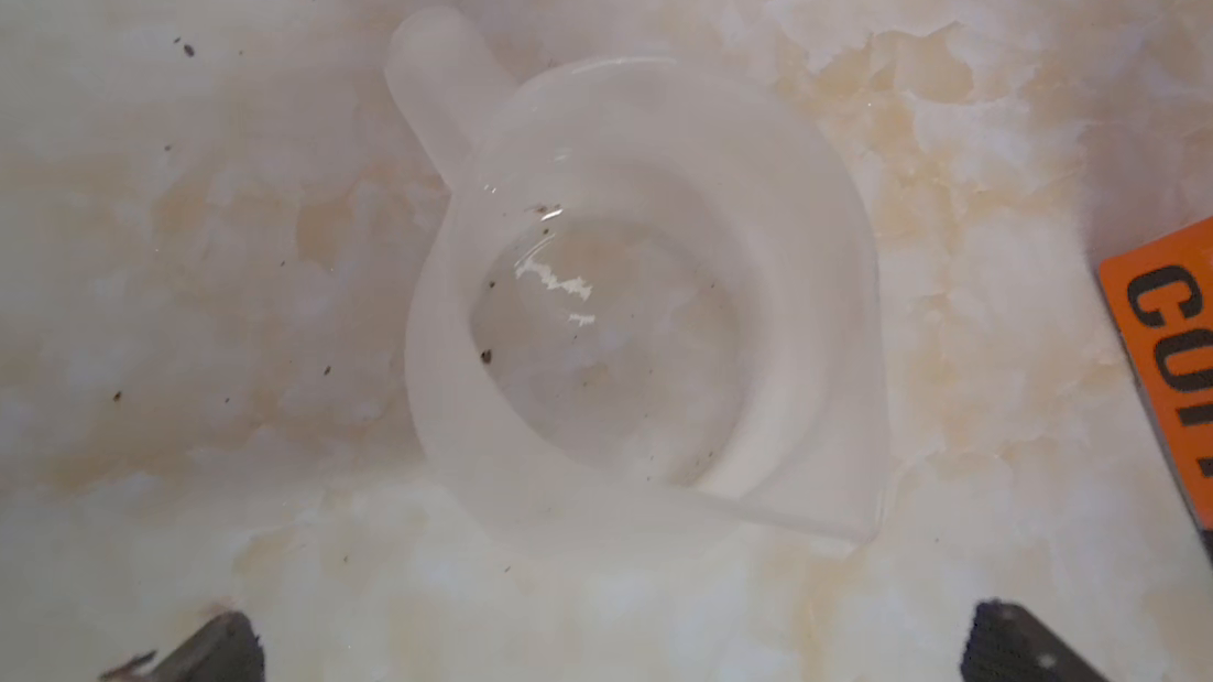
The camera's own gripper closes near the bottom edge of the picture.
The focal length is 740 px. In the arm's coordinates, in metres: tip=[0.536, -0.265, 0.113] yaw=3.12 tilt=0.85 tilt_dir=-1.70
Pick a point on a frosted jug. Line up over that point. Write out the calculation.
Frosted jug: at (641, 295)
Spot straight below the gripper: (558, 613)
Offset right in the picture ~ 0.022 m
Offset up in the picture ~ 0.078 m
Picture right, in the arm's axes = (cos(yaw), sin(yaw)) = (cos(3.12), sin(3.12)) = (-1.000, 0.022)
Picture up, in the arm's axes = (-sin(yaw), cos(yaw)) = (-0.022, -1.000)
Move = offset right * picture right + offset up * picture up = 0.022 * (-1.000, 0.022) + 0.078 * (-0.022, -1.000) = (-0.024, -0.078) m
New position = tip + move = (0.536, -0.265) + (-0.024, -0.078) = (0.512, -0.343) m
Distance to move = sqrt((-0.024)**2 + (-0.078)**2) = 0.082 m
Lined up already (within 0.02 m)? 0.082 >= 0.02, so no
